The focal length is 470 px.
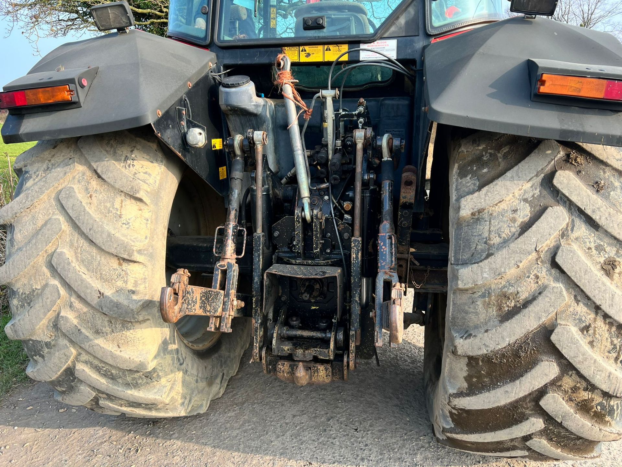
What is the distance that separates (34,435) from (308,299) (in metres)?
1.66

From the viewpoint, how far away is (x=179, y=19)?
2713 millimetres

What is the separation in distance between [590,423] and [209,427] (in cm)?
177

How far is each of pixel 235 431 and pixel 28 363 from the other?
1.77 meters

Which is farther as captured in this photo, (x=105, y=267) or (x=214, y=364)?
(x=214, y=364)

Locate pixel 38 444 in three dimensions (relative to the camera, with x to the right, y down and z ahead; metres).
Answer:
(-1.41, 1.09, 2.40)

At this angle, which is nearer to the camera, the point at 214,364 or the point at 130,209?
the point at 130,209

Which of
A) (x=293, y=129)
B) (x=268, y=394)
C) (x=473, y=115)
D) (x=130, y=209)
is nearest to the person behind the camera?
(x=473, y=115)

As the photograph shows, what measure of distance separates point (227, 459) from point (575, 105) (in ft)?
6.84

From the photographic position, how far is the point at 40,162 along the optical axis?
1.89 metres

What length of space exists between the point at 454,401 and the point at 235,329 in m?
1.46

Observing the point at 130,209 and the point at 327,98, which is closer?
the point at 130,209

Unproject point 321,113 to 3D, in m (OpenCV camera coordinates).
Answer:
(0.05, -0.64, 2.49)

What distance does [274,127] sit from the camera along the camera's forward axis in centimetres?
246

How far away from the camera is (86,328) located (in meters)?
1.77

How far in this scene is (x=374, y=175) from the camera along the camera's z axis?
7.31ft

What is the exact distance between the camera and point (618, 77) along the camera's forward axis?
1.43 m

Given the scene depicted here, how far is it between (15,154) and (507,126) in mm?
9331

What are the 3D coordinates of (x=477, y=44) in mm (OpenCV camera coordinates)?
(628, -713, 1756)

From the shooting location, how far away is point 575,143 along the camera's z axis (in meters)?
1.57

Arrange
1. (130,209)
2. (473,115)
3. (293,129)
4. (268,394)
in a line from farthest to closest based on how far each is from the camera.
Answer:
(268,394)
(293,129)
(130,209)
(473,115)

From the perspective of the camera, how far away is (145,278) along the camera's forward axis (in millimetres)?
1800

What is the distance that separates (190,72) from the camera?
2.10 meters
